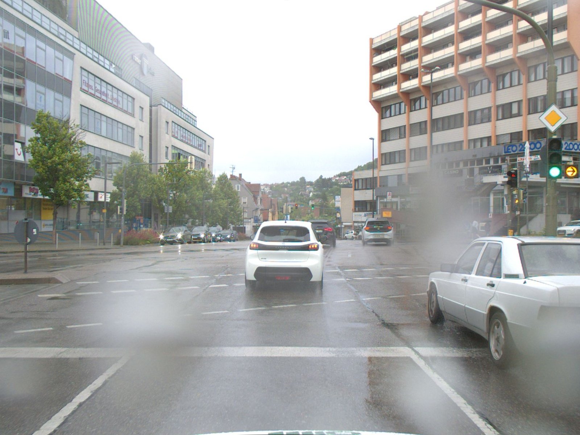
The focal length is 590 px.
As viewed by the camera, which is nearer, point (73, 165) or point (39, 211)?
point (73, 165)

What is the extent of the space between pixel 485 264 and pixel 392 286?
21.0ft

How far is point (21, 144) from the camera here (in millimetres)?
45615

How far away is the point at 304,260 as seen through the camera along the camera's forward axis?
11.8 metres

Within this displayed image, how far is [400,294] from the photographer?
12296 mm

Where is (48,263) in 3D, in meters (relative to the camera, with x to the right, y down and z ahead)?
(-8.16, 1.49, 19.66)

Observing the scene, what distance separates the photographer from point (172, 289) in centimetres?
1239

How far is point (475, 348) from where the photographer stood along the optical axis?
7.31m

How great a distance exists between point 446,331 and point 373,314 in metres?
1.61

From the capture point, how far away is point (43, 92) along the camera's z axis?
49.5 meters

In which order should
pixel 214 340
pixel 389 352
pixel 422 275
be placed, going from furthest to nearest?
1. pixel 422 275
2. pixel 214 340
3. pixel 389 352

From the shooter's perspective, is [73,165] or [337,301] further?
[73,165]

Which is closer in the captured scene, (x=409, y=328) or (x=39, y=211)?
(x=409, y=328)

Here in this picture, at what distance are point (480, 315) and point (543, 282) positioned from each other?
4.15ft

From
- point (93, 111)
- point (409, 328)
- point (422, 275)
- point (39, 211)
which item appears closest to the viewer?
point (409, 328)

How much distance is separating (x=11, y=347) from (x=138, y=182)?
55.3m

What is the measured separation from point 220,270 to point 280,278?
5.57 metres

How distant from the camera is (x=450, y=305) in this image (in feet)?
26.9

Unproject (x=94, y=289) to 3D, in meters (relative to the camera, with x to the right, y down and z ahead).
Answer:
(-4.17, 1.47, 12.47)

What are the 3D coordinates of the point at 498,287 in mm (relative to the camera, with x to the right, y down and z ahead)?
(2295, 733, 6467)

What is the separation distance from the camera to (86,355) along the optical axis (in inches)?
262

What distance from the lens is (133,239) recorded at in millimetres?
46870

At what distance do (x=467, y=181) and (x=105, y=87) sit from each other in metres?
43.7
